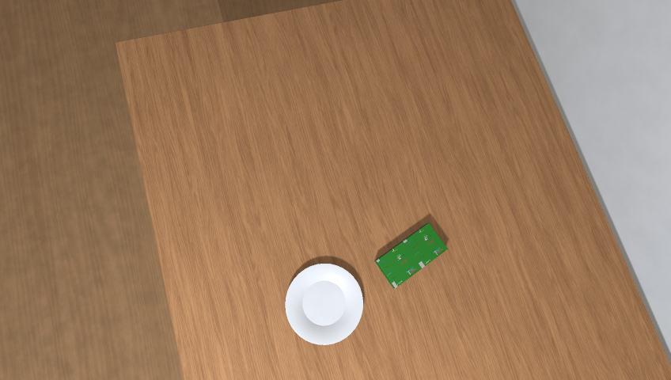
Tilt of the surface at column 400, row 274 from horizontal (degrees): 0
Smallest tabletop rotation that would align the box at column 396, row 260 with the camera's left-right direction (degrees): 34
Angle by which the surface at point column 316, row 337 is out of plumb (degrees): 77
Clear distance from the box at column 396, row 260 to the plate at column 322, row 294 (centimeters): 5.5
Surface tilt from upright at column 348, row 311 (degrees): 67
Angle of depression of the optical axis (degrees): 76
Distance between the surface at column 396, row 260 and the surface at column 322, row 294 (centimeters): 16.2
